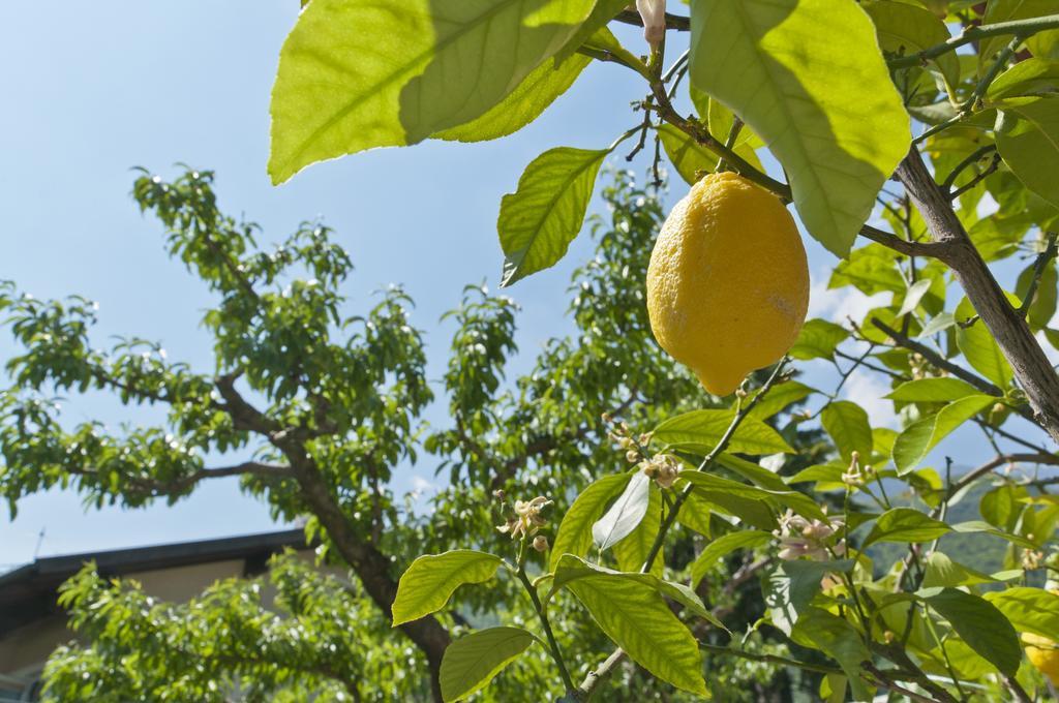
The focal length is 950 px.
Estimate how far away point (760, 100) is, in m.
0.270
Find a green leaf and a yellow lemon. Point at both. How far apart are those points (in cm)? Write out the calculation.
Green leaf: at (521, 102), depth ≈ 36.6 cm
Yellow lemon: at (728, 280), depth ≈ 38.5 cm
Difference in the image plane ≈ 10.7 cm
Depth difference = 38.5 - 36.6 = 1.9 cm
Total distance = √(difference in the image plane² + depth difference²) = √(10.7² + 1.9²) = 10.9 cm
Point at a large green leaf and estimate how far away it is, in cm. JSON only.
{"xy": [637, 621], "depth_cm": 43.1}
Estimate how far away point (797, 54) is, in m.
0.269
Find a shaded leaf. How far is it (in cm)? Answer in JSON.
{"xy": [546, 210], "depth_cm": 44.6}
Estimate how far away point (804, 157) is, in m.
0.274
